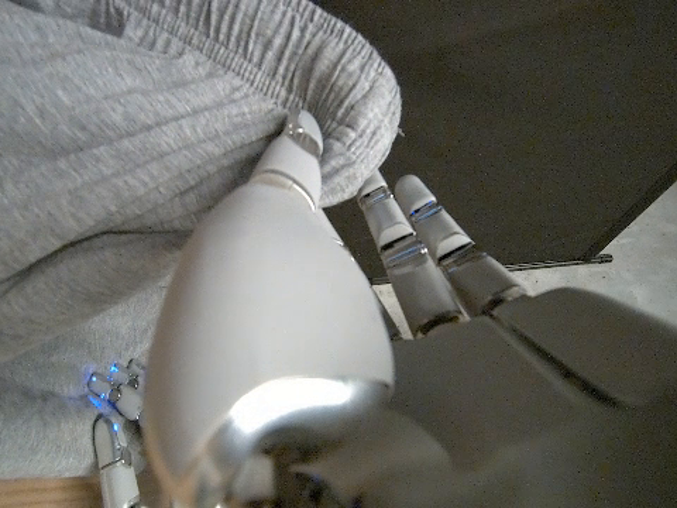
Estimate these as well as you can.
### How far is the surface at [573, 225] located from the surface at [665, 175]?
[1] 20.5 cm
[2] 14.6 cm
2

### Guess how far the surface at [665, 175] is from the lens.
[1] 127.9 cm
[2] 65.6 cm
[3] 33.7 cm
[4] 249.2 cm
2

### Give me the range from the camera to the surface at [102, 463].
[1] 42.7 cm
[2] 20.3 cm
2

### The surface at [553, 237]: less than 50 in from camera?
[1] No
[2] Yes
2

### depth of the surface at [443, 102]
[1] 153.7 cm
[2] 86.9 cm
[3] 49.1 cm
3

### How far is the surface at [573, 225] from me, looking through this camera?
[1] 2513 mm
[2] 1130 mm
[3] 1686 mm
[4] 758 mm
4

